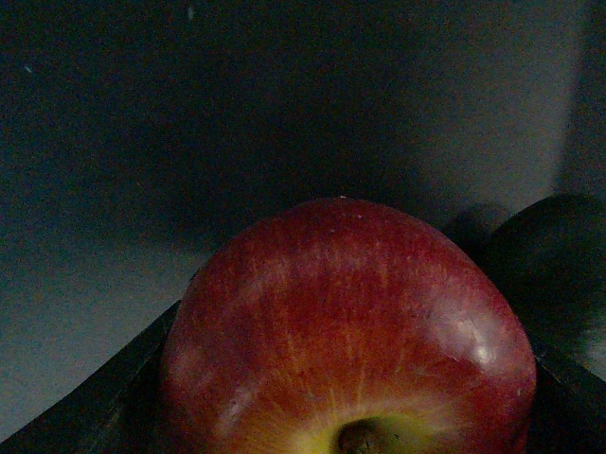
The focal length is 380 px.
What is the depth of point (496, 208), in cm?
14.6
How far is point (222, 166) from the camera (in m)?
0.135
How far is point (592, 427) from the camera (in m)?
0.064
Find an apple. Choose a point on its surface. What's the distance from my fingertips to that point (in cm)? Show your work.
Where the fingertips would meet: pixel (332, 316), depth ≈ 10.0 cm
Apple: pixel (339, 331), depth ≈ 5.7 cm
Forward = object depth − fingertip depth = 5.7 − 10.0 = -4.3 cm
Right of the fingertips ≈ -0.2 cm
Down from the fingertips ≈ -0.7 cm
Straight-line distance = √(forward² + right² + down²) = √((-4.3)² + (-0.2)² + (-0.7)²) = 4.4 cm
